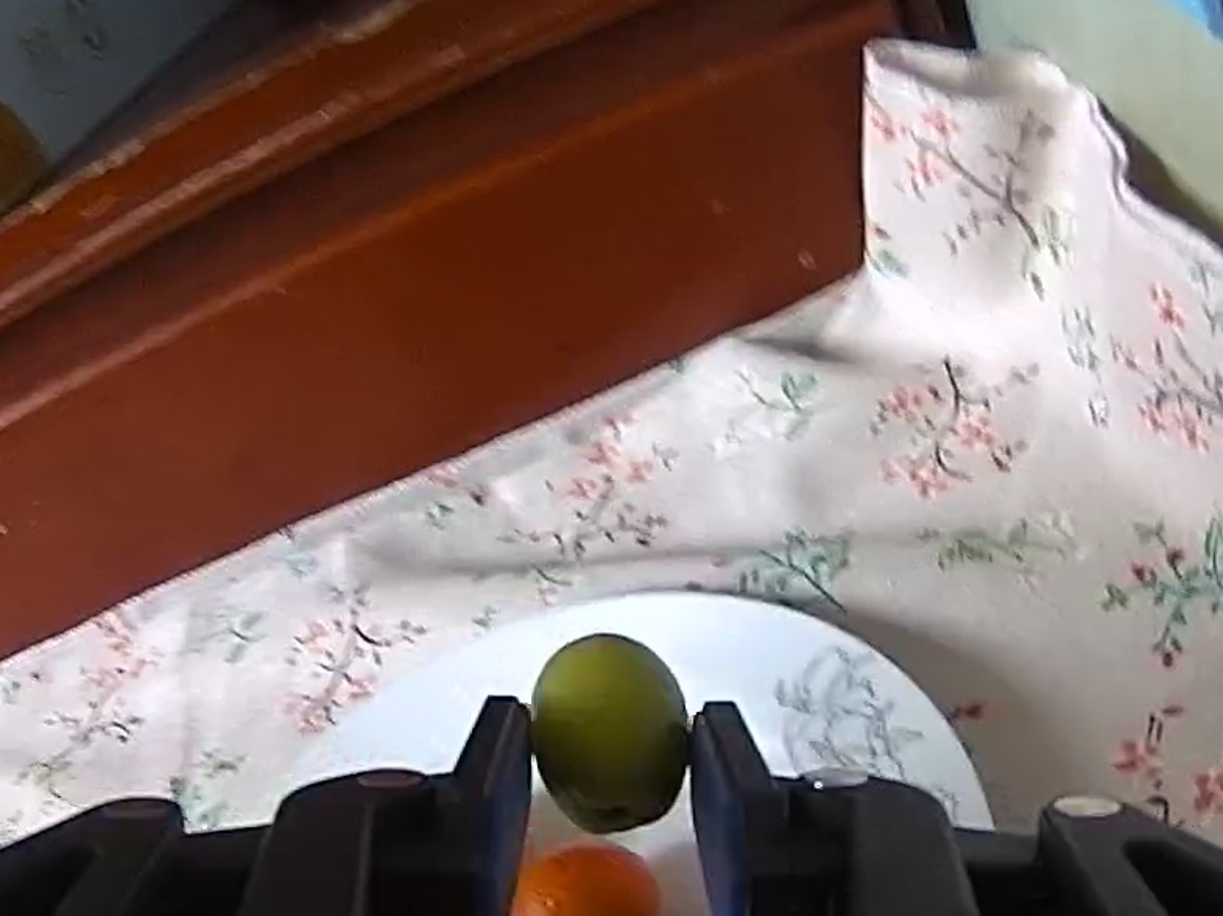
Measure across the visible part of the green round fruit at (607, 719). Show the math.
Physical size ~ 2.5 cm
Endpoints: (590, 634), (629, 830)
Apparent size = sqrt((629 - 590)**2 + (830 - 634)**2) = 200 px
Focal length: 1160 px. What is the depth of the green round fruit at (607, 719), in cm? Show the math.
Distance = focal length * physical size / apparent size = 1160 * 2.5 / 200 = 14.5 cm
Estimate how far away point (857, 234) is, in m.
0.375
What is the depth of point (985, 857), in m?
0.089
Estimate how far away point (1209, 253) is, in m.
0.204
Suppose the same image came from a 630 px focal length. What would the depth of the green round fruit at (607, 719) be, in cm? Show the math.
Distance = focal length * physical size / apparent size = 630 * 2.5 / 200 = 7.9 cm
